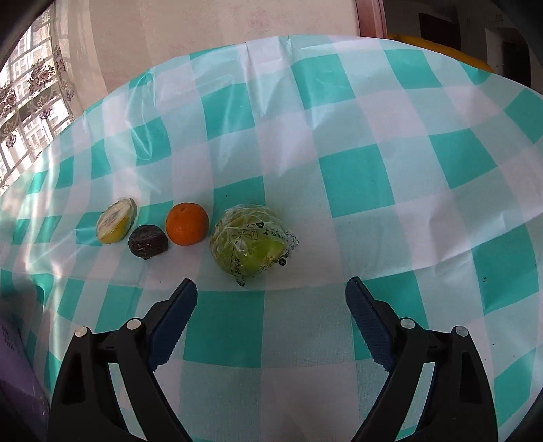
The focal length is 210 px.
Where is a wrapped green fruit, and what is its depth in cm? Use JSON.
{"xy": [251, 245], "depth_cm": 13.9}
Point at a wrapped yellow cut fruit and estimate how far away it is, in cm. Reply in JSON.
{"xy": [116, 221], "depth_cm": 19.5}
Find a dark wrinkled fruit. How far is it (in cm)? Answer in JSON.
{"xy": [148, 242], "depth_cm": 17.3}
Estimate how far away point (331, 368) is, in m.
0.101
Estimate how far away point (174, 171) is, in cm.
23.1
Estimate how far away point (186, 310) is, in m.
0.093
